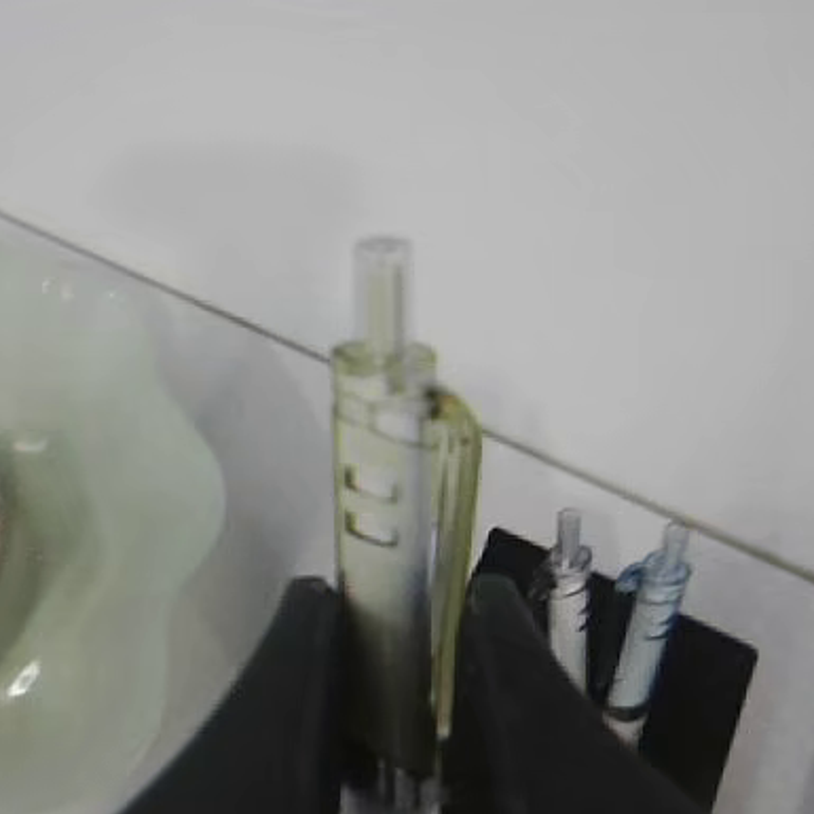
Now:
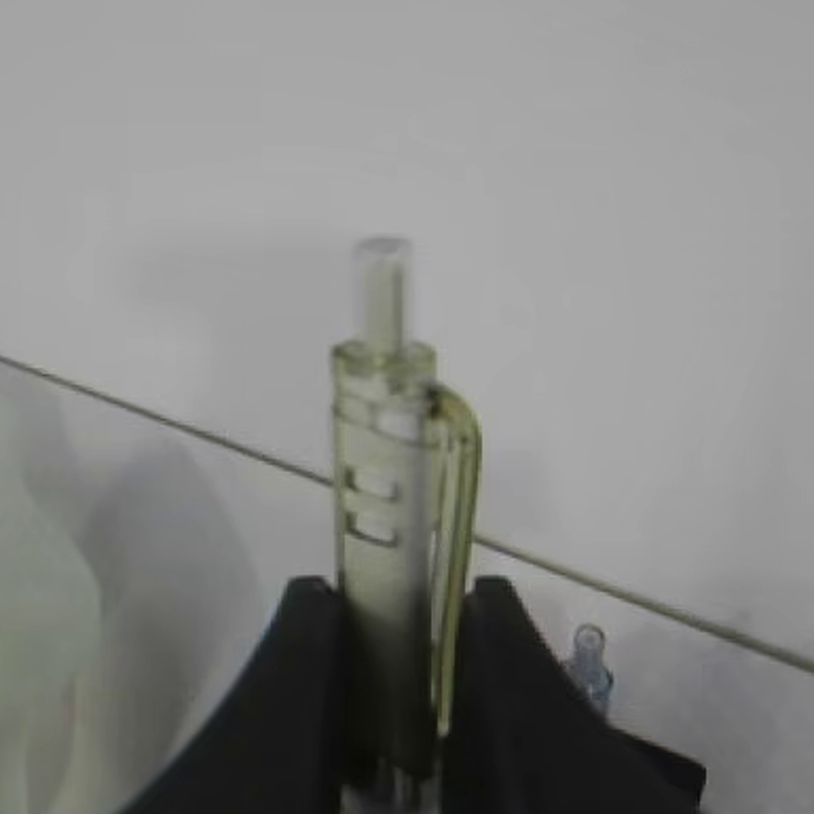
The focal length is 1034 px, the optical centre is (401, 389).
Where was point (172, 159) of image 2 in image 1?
[264, 90]
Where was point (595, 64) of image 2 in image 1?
[664, 20]
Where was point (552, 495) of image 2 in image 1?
[609, 424]
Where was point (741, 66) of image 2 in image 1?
[801, 30]
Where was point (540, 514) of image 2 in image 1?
[597, 441]
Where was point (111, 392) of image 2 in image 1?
[210, 307]
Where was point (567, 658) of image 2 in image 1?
[616, 568]
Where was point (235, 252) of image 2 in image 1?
[324, 183]
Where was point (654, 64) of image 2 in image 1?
[720, 23]
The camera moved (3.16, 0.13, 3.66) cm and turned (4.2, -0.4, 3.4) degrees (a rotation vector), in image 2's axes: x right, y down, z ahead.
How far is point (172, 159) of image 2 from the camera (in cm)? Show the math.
Same point in image 1: (264, 90)
Lens distortion: small
Without the rotation = (264, 90) rotated by (-4.2, 0.4, -3.4) degrees = (259, 179)
Shift in x = 259 - 172 = 87 px
Pixels from centre = 259 - 401 = -142 px
Depth = (focal length * move right - pixels from centre * move ahead) / shift = (1034 * 3.16 - (-142) * 3.66) / 87 = (3267.44 - (-519.72)) / 87 = 3787.16 / 87 = 43.5 cm
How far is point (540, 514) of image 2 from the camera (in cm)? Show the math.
Same point in image 1: (597, 441)
Lens distortion: small
Without the rotation = (597, 441) rotated by (-4.2, 0.4, -3.4) degrees = (611, 505)
Shift in x = 611 - 540 = 71 px
Pixels from centre = 611 - 401 = 210 px
Depth = (focal length * move right - pixels from centre * move ahead) / shift = (1034 * 3.16 - 210 * 3.66) / 71 = (3267.44 - 768.6) / 71 = 2498.84 / 71 = 35.2 cm
